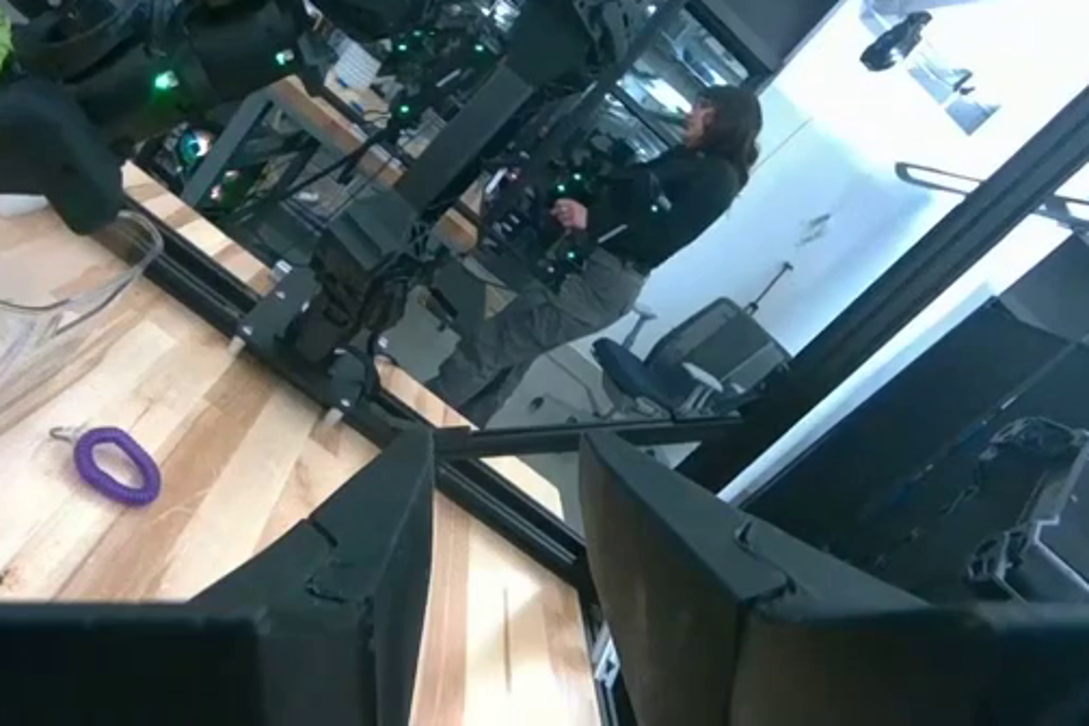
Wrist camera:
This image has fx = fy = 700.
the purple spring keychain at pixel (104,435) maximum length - 61mm
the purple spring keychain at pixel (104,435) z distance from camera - 436mm
